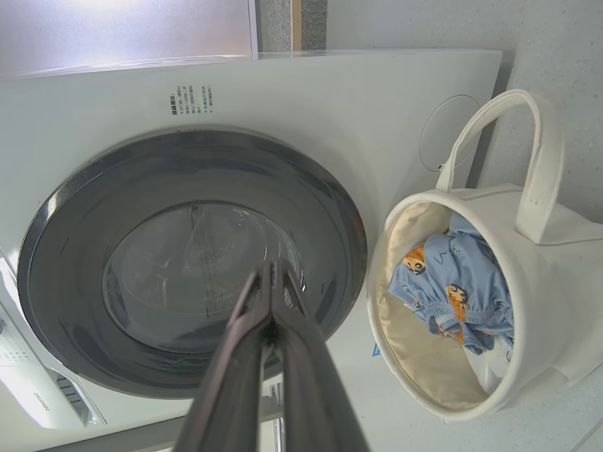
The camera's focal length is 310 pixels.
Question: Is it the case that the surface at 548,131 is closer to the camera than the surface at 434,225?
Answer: yes

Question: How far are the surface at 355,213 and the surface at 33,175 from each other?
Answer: 392 mm

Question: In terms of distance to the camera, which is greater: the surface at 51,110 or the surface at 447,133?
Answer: the surface at 447,133

